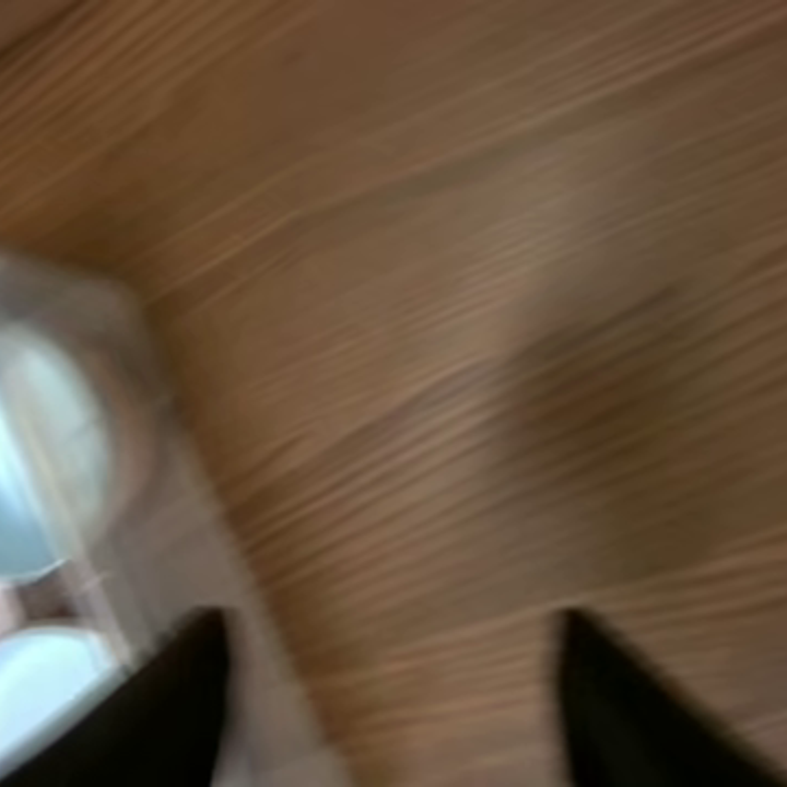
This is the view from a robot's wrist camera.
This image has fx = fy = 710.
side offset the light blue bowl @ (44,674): 0.188 meters left
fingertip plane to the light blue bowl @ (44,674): 0.217 meters
